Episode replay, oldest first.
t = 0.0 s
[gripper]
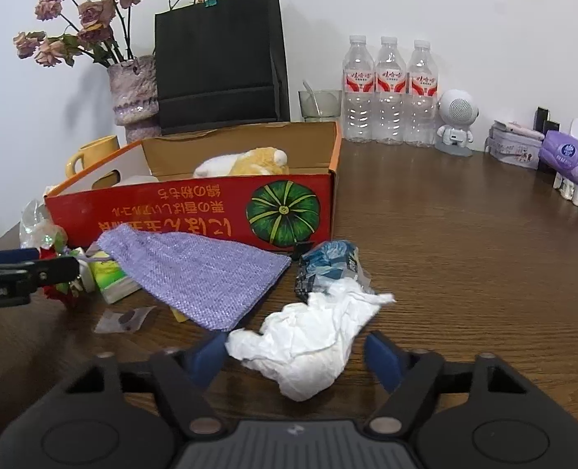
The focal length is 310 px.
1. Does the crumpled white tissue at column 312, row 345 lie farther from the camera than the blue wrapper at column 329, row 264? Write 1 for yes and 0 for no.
0
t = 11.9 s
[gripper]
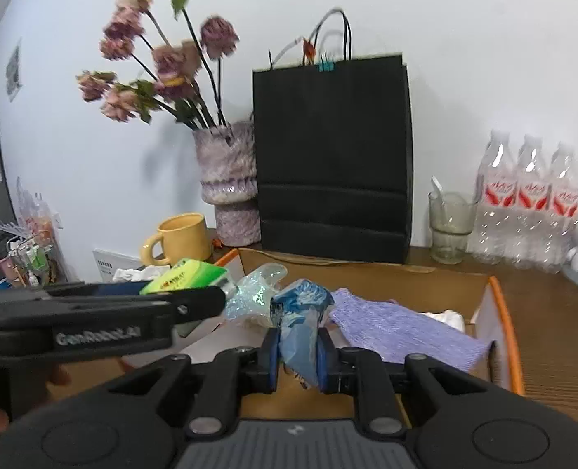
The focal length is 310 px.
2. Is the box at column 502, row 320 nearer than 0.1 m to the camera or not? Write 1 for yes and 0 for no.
0
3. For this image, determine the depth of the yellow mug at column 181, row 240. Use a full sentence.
In camera coordinates, the yellow mug at column 181, row 240 has a depth of 0.528 m.
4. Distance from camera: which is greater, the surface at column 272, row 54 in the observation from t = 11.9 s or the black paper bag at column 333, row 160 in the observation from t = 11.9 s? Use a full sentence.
From the camera's viewpoint, the farther of the surface at column 272, row 54 in the observation from t = 11.9 s and the black paper bag at column 333, row 160 in the observation from t = 11.9 s is the surface at column 272, row 54 in the observation from t = 11.9 s.
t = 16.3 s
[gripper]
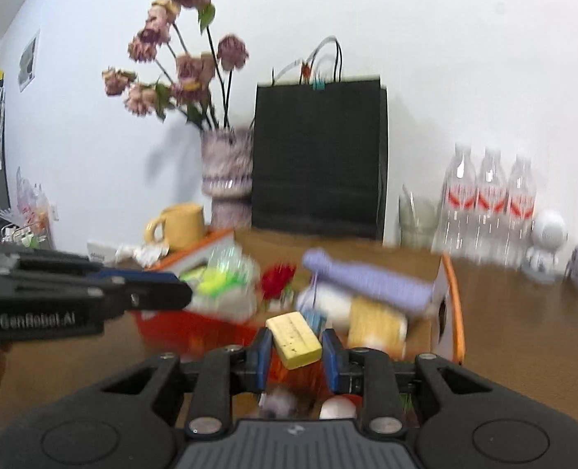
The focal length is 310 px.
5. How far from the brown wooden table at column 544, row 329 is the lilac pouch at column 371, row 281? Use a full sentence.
As the crow flies, the lilac pouch at column 371, row 281 to the brown wooden table at column 544, row 329 is 0.279 m.
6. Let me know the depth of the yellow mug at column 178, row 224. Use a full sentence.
The yellow mug at column 178, row 224 sits 0.598 m from the camera.
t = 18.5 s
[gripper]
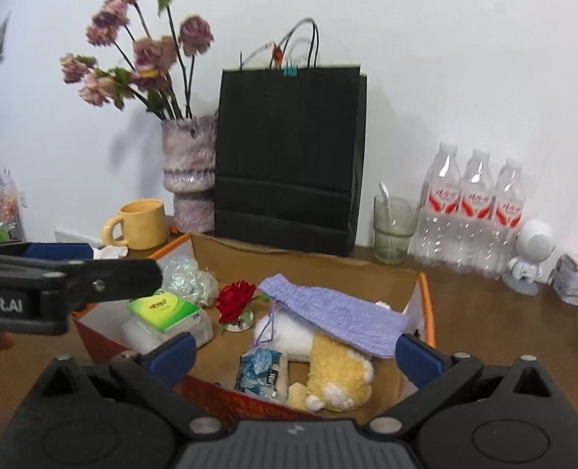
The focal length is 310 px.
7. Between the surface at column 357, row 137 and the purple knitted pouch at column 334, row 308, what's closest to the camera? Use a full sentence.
Between the surface at column 357, row 137 and the purple knitted pouch at column 334, row 308, the lens is nearest to the purple knitted pouch at column 334, row 308.
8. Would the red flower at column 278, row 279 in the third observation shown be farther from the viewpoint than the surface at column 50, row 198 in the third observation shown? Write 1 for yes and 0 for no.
0
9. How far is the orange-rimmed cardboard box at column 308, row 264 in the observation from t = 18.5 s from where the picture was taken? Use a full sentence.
The distance between the lens and the orange-rimmed cardboard box at column 308, row 264 in the observation from t = 18.5 s is 0.391 m.
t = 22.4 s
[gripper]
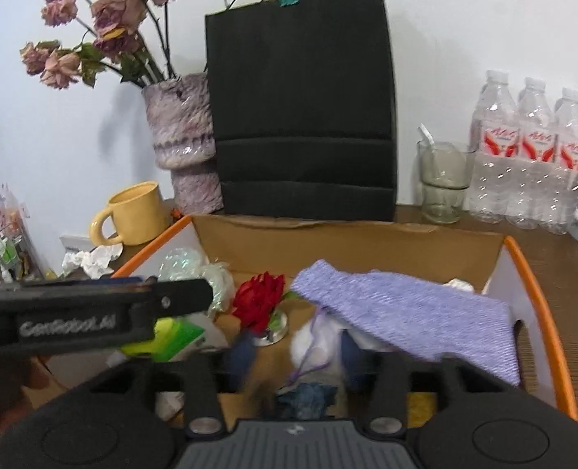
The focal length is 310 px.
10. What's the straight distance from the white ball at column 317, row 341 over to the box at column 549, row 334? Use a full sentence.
The Euclidean distance from the white ball at column 317, row 341 to the box at column 549, row 334 measures 0.148 m.
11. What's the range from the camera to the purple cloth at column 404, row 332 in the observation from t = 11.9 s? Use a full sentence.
The image puts the purple cloth at column 404, row 332 in the observation from t = 11.9 s at a depth of 0.232 m.
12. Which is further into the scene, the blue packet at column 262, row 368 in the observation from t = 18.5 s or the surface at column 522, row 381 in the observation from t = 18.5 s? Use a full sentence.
When the blue packet at column 262, row 368 in the observation from t = 18.5 s and the surface at column 522, row 381 in the observation from t = 18.5 s are compared by camera distance, the farther is the blue packet at column 262, row 368 in the observation from t = 18.5 s.
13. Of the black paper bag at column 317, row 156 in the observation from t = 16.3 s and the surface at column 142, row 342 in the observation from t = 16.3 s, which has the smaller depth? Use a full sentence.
Measured from the camera, the closer of the black paper bag at column 317, row 156 in the observation from t = 16.3 s and the surface at column 142, row 342 in the observation from t = 16.3 s is the surface at column 142, row 342 in the observation from t = 16.3 s.
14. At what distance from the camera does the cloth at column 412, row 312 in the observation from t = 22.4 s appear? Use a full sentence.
The camera's distance to the cloth at column 412, row 312 in the observation from t = 22.4 s comes out to 0.168 m.
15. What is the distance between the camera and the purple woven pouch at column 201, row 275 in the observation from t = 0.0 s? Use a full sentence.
The camera sees the purple woven pouch at column 201, row 275 in the observation from t = 0.0 s at a depth of 0.206 m.
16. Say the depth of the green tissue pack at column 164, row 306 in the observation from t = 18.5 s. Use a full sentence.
The range from the camera to the green tissue pack at column 164, row 306 in the observation from t = 18.5 s is 0.281 m.
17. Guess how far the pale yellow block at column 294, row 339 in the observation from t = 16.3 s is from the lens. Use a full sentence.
The pale yellow block at column 294, row 339 in the observation from t = 16.3 s has a depth from the camera of 0.142 m.
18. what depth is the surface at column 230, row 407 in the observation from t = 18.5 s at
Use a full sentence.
Along the camera's viewing axis, the surface at column 230, row 407 in the observation from t = 18.5 s is 0.195 m out.
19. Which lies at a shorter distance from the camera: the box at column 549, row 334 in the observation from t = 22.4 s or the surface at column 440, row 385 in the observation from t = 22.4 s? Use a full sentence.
Of the two, the box at column 549, row 334 in the observation from t = 22.4 s and the surface at column 440, row 385 in the observation from t = 22.4 s, the one nearest the camera is the surface at column 440, row 385 in the observation from t = 22.4 s.
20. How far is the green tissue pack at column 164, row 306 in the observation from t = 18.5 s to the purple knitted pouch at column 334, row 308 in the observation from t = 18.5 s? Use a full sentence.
The distance from the green tissue pack at column 164, row 306 in the observation from t = 18.5 s to the purple knitted pouch at column 334, row 308 in the observation from t = 18.5 s is 0.170 m.
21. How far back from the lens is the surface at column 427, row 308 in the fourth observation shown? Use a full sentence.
The camera sees the surface at column 427, row 308 in the fourth observation shown at a depth of 0.275 m.
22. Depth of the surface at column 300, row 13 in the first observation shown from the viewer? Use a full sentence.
The camera sees the surface at column 300, row 13 in the first observation shown at a depth of 0.519 m.
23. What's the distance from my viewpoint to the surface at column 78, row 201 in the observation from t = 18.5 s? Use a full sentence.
The surface at column 78, row 201 in the observation from t = 18.5 s has a depth from the camera of 0.928 m.
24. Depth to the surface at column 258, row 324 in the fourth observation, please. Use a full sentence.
The surface at column 258, row 324 in the fourth observation has a depth from the camera of 0.305 m.
